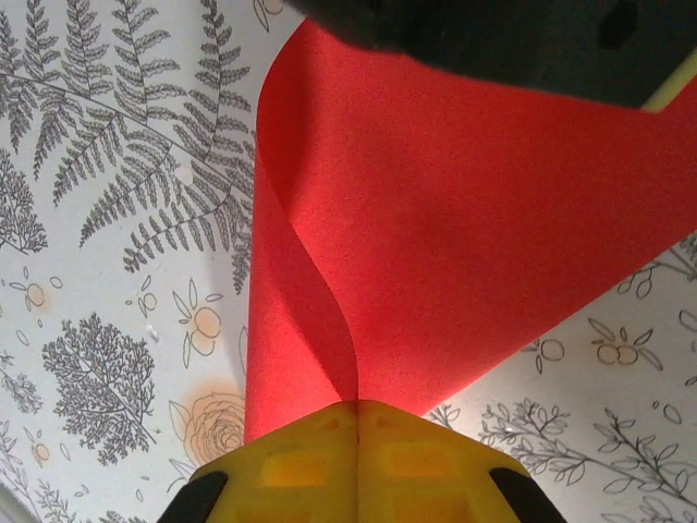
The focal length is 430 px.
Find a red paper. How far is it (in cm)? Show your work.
Pixel: (441, 215)
Edge pixels: (254, 230), (668, 246)
Size in pixels = √((668 − 254)² + (246 − 230)²) = 414 px
Actual size ≈ 10.8 cm
Distance = focal length × actual size / size in pixels = 430 × 10.8 / 414 = 11.2 cm
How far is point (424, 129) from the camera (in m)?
0.11
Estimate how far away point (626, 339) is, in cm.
10.3
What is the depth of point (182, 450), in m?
0.16
